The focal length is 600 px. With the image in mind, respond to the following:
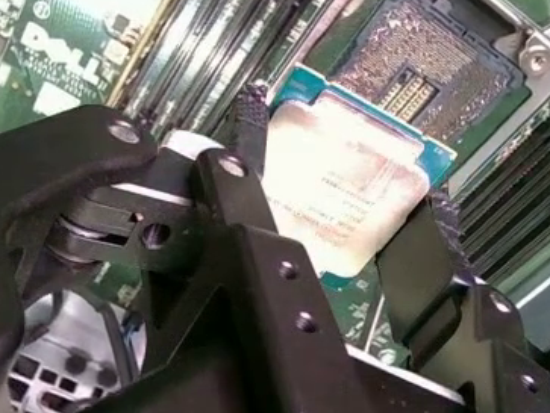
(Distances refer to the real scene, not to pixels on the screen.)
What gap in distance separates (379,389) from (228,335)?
0.075 feet

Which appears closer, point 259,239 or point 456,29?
point 259,239

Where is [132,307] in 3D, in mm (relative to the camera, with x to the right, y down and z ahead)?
(-60, 43, 253)

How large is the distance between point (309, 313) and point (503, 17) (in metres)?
0.138

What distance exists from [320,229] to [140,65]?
0.083 m

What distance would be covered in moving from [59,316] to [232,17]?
171 millimetres

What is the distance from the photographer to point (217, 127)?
20.4 cm

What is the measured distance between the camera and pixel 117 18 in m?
0.189

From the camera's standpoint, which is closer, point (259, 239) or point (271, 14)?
point (259, 239)

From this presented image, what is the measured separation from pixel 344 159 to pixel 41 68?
0.115m

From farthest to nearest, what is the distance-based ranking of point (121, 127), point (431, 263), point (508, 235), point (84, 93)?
point (508, 235) → point (84, 93) → point (431, 263) → point (121, 127)

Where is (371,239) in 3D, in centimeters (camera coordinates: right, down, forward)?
(2.5, 0.9, 15.5)

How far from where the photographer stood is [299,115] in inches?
5.37

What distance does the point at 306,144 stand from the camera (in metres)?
0.140

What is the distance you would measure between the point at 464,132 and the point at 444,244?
7.9cm

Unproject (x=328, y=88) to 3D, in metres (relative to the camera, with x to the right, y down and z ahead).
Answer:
(0.012, -0.027, 0.137)

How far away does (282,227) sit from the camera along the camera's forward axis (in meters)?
0.153

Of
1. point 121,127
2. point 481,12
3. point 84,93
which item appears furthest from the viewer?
point 84,93

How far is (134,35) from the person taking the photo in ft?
0.625

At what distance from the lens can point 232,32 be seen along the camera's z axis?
18.6 cm

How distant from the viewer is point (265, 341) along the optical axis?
72 mm

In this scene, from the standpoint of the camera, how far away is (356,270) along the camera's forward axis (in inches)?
6.35
